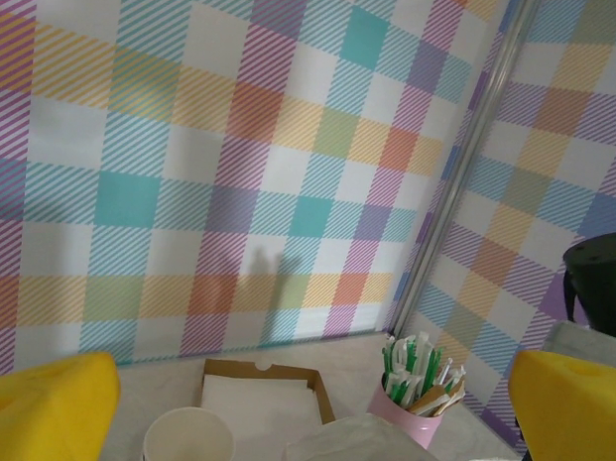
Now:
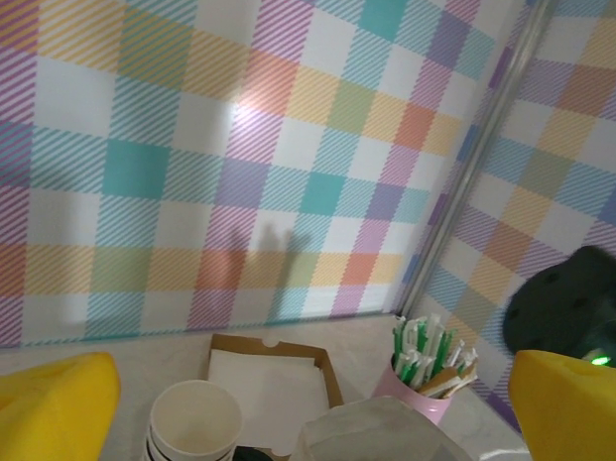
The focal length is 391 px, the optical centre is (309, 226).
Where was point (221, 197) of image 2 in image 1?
[211, 224]
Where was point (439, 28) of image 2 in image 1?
[418, 56]
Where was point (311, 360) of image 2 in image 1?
[304, 382]
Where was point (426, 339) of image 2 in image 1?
[415, 358]
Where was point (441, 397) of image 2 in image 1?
[432, 415]
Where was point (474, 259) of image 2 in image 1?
[462, 275]
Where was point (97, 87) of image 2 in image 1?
[89, 123]
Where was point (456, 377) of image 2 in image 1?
[445, 395]
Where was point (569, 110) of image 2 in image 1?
[545, 130]
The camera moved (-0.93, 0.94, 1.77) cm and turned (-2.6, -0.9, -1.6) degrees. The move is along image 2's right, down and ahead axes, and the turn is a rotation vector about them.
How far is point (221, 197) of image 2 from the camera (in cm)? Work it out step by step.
In image 1: (211, 224)
Lens distortion: small
With the camera's turn undone = (211, 224) rotated by (2.6, 0.9, 1.6) degrees = (218, 204)
Disparity in y = 204 - 197 = 7 px, too small to triangulate
Estimated depth: about 67.9 cm
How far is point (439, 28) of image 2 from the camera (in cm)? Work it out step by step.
In image 1: (418, 56)
Lens distortion: small
With the camera's turn undone = (418, 56) rotated by (2.6, 0.9, 1.6) degrees = (432, 37)
Disparity in y = 37 - 28 = 9 px, too small to triangulate
Estimated depth: about 75.0 cm
